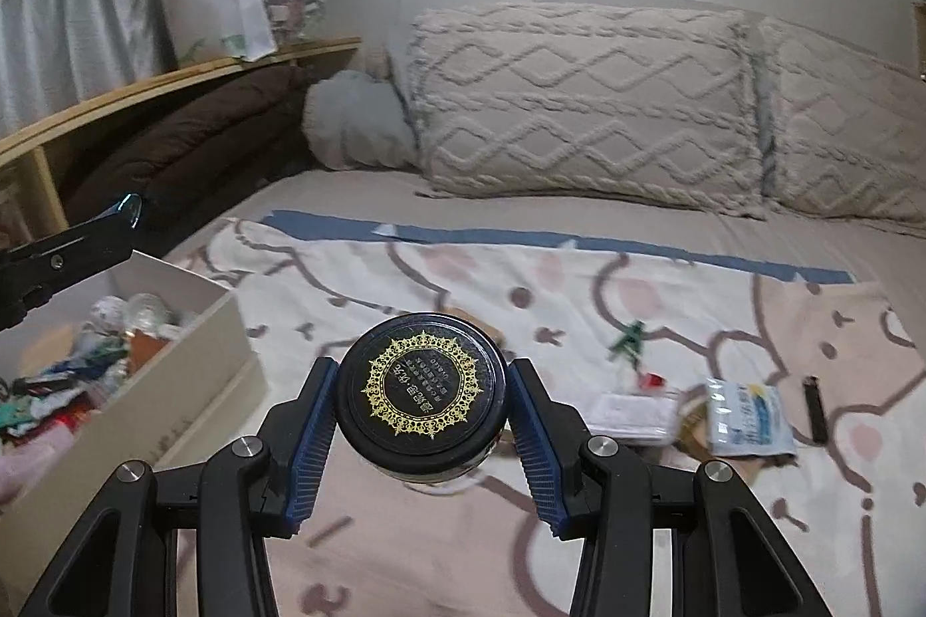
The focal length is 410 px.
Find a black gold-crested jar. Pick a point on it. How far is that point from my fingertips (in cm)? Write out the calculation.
Where the fingertips would meet: pixel (427, 377), depth ≈ 12.9 cm
Black gold-crested jar: pixel (421, 391), depth ≈ 10.4 cm
Forward = object depth - fingertip depth = 10.4 - 12.9 = -2.5 cm
Right of the fingertips ≈ -0.2 cm
Down from the fingertips ≈ -0.3 cm
Total distance = √(forward² + right² + down²) = √((-2.5)² + (-0.2)² + (-0.3)²) = 2.5 cm
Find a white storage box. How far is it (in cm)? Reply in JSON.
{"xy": [182, 391], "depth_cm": 25.3}
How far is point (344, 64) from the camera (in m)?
1.183
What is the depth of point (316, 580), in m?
0.194
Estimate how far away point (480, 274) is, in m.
0.447
